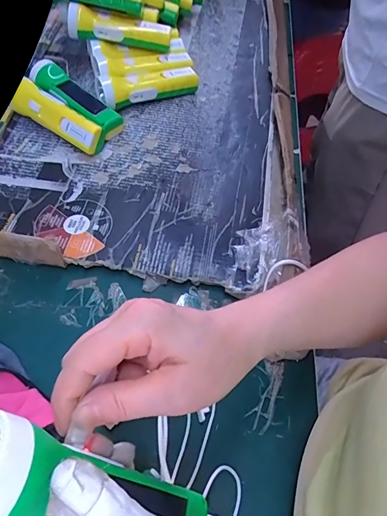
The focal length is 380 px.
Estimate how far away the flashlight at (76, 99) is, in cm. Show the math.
Opposite edges: (34, 65), (119, 132)
Physical size: about 16.9 cm
Size in the image = sqrt((119 - 34)^2 + (132 - 65)^2) = 108 px
Depth = focal length * physical size / size in the image = 380 * 16.9 / 108 = 59.5 cm
